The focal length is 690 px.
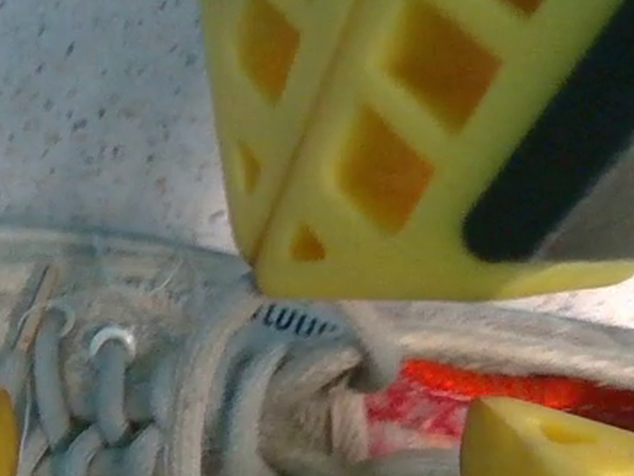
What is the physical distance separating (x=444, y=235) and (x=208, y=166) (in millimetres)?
149

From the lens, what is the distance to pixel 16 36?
21.0 cm

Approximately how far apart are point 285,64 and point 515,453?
51 mm

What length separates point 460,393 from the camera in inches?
5.01

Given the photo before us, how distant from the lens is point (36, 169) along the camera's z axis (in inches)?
7.71

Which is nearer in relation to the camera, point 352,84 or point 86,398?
point 352,84

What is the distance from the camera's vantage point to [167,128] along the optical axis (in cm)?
20.3

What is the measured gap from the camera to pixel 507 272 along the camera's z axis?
0.06 m

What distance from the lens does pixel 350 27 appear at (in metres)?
0.06

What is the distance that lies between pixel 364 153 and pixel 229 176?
0.068ft

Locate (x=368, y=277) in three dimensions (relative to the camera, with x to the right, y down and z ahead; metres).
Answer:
(0.005, 0.004, 0.068)

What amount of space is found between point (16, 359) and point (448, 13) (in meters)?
0.11

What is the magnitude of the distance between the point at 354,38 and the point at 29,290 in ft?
0.34

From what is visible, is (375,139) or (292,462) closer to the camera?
(375,139)

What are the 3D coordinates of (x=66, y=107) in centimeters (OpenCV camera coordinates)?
(-7.7, -4.0, 20.3)

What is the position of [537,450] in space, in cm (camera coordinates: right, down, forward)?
(2.3, 2.2, 7.9)

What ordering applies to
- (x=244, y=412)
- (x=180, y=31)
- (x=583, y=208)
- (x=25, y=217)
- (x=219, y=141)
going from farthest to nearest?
(x=180, y=31), (x=25, y=217), (x=244, y=412), (x=219, y=141), (x=583, y=208)

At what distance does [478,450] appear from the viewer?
0.307 ft

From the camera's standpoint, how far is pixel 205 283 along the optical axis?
0.460ft

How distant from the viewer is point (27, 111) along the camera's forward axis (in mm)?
202

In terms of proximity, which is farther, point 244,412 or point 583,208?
point 244,412

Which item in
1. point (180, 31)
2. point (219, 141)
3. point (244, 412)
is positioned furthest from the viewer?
point (180, 31)
